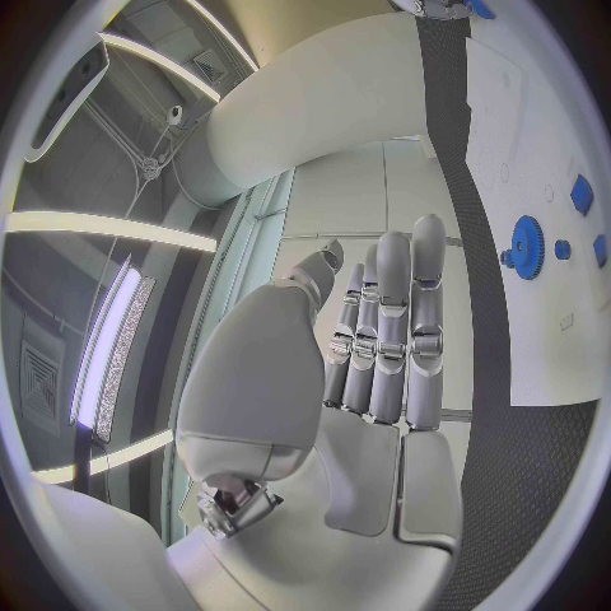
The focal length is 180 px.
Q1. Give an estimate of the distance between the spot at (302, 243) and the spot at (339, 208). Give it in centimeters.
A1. 40 cm

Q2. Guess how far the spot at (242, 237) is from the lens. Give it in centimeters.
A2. 185 cm

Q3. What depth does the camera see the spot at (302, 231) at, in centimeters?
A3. 148 cm

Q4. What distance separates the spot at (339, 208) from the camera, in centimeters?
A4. 137 cm

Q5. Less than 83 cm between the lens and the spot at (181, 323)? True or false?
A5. false

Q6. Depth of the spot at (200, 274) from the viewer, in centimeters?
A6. 159 cm

